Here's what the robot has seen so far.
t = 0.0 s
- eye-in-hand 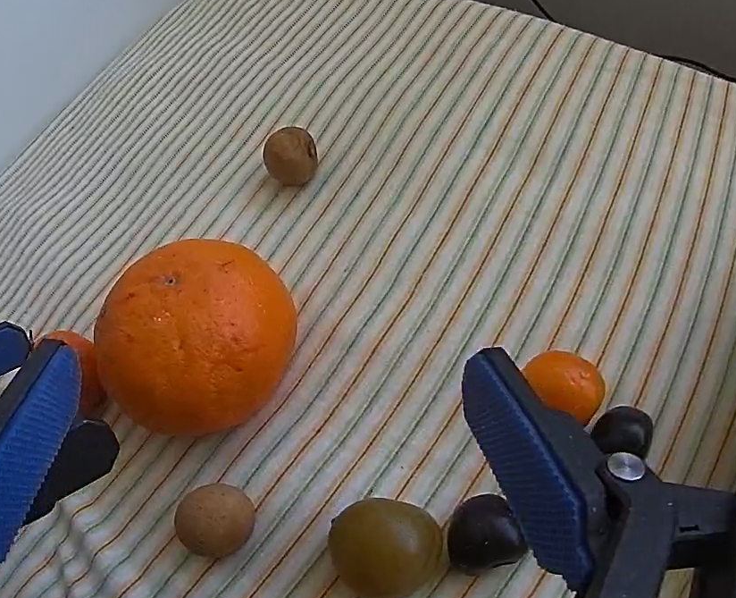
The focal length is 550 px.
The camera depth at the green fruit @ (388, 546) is 143 millimetres.
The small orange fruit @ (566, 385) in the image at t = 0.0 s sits 162 millimetres from the camera.
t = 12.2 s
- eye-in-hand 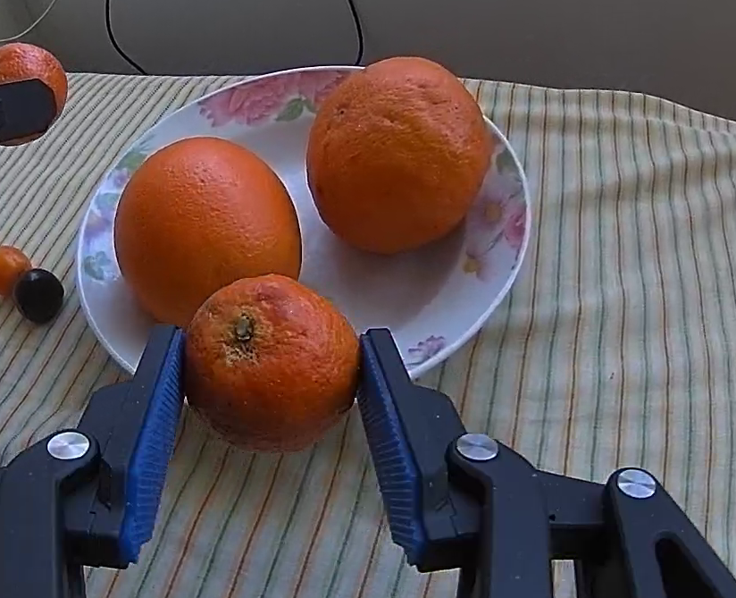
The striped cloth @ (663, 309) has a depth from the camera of 196 millimetres.
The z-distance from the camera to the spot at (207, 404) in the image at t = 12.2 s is 107 millimetres.
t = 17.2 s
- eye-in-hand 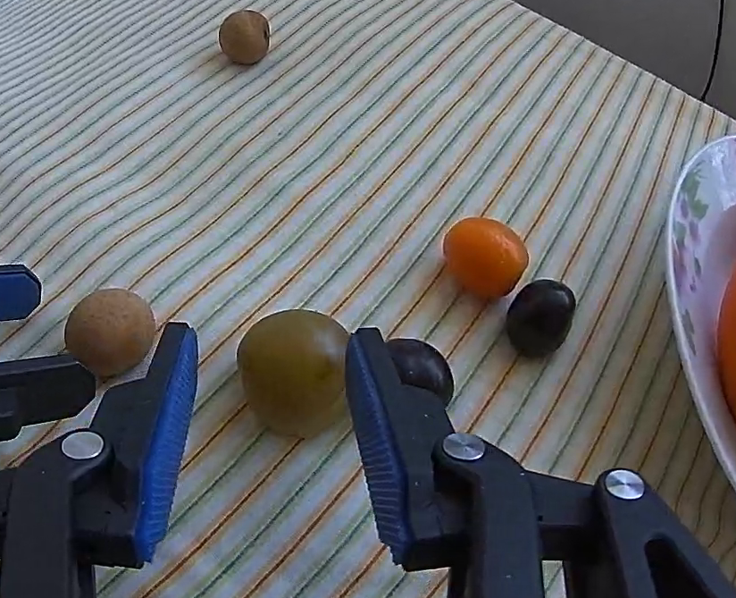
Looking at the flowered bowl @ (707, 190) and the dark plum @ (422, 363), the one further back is the flowered bowl.
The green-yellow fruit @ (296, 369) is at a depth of 134 millimetres.
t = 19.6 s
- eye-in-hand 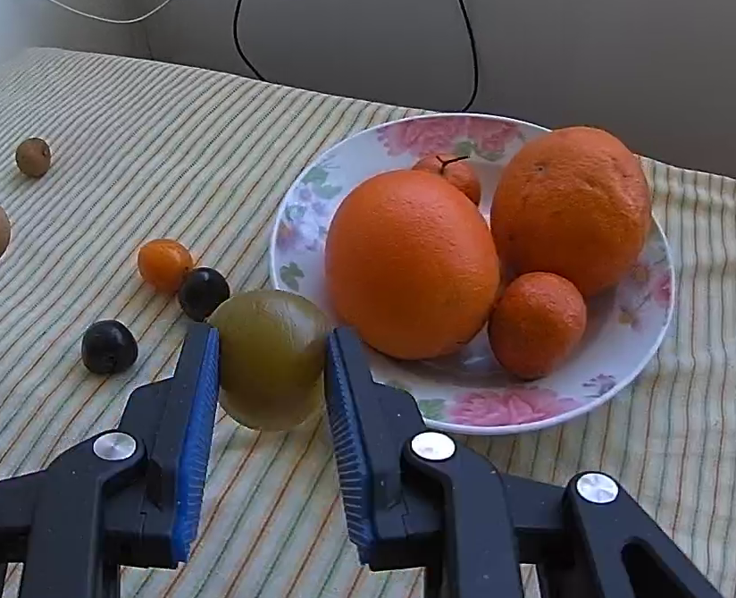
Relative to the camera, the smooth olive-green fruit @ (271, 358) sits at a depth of 112 millimetres.
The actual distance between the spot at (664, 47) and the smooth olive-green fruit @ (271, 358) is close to 466 millimetres.
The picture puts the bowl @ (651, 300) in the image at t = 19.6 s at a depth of 208 millimetres.
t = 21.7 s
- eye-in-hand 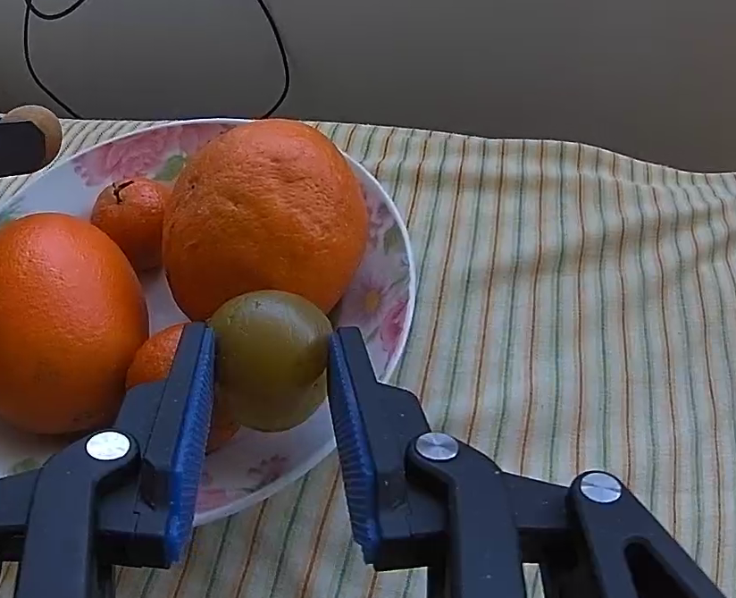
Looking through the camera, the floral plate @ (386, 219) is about 189 millimetres away.
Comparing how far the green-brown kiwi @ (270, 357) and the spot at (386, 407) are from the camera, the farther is the green-brown kiwi @ (270, 357).
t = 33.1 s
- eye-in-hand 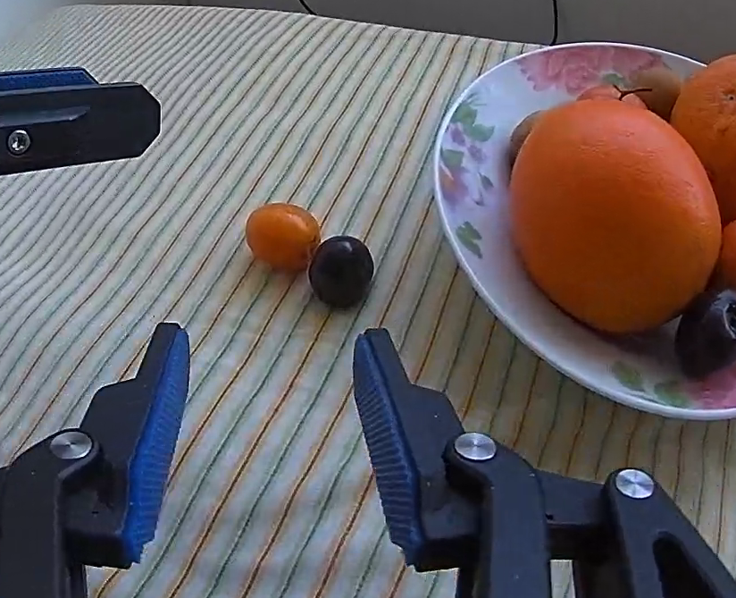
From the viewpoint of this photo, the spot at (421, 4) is 466 millimetres away.
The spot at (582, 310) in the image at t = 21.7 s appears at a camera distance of 199 millimetres.
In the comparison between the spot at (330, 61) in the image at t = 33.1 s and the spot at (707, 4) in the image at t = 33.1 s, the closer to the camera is the spot at (330, 61) in the image at t = 33.1 s.
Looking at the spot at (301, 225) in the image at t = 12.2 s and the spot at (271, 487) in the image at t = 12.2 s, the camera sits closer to the spot at (271, 487) in the image at t = 12.2 s.
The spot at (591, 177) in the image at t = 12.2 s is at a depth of 236 millimetres.
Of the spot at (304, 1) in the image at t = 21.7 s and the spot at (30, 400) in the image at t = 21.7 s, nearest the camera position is the spot at (30, 400) in the image at t = 21.7 s.
